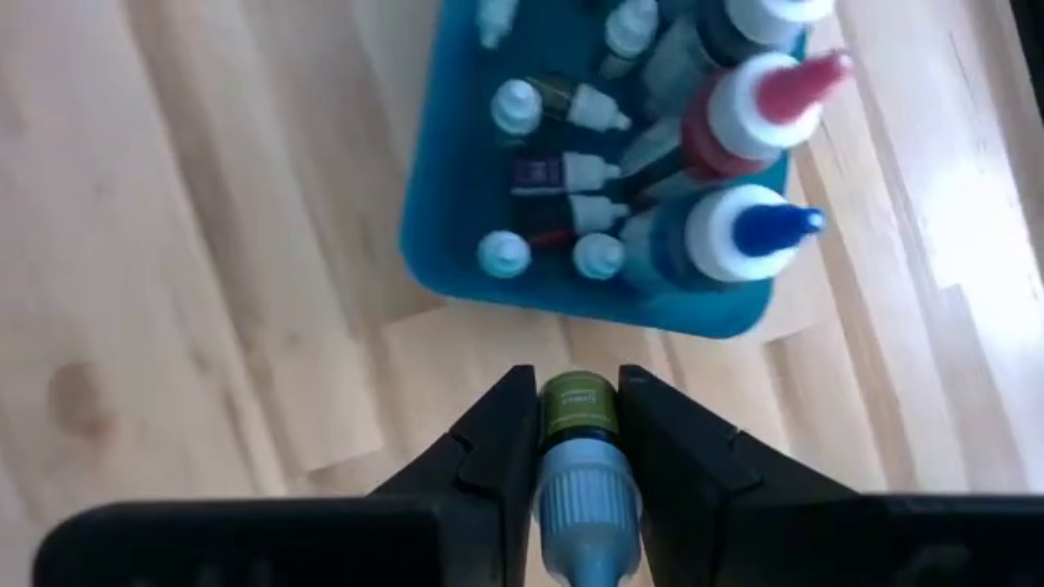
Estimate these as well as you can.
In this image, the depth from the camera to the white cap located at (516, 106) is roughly 19.5 centimetres.
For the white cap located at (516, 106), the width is 1.8 centimetres.
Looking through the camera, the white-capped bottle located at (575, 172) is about 22.3 centimetres away.
